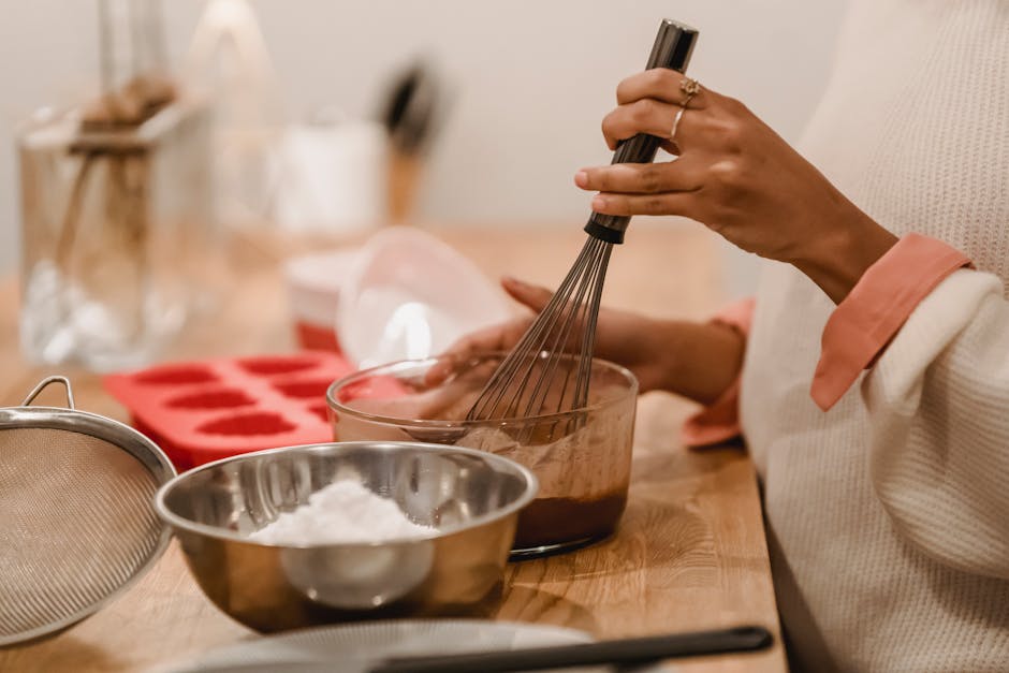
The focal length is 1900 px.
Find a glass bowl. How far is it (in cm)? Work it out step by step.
Pixel: (532, 442)
Opposite edges: (335, 382), (629, 481)
Apparent size = sqrt((629 - 335)^2 + (481 - 382)^2) = 310 px
Real size ≈ 16.5 cm
Distance = focal length * real size / apparent size = 1900 * 16.5 / 310 = 101.1 cm
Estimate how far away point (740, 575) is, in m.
0.996
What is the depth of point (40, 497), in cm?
97.5
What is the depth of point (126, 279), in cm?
152.4
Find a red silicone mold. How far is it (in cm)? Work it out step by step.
Pixel: (231, 403)
Opposite edges: (130, 411), (349, 372)
Apparent size = sqrt((349 - 130)^2 + (411 - 372)^2) = 222 px
Real size ≈ 14.8 cm
Distance = focal length * real size / apparent size = 1900 * 14.8 / 222 = 126.7 cm
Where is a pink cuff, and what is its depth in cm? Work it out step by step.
Pixel: (878, 311)
Opposite edges: (812, 395), (936, 240)
Apparent size = sqrt((936 - 812)^2 + (395 - 240)^2) = 198 px
Real size ≈ 10.2 cm
Distance = focal length * real size / apparent size = 1900 * 10.2 / 198 = 97.9 cm
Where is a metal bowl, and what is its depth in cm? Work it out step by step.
Pixel: (348, 570)
Opposite edges: (180, 538), (515, 522)
Apparent size = sqrt((515 - 180)^2 + (538 - 522)^2) = 335 px
Real size ≈ 15.7 cm
Distance = focal length * real size / apparent size = 1900 * 15.7 / 335 = 89.0 cm
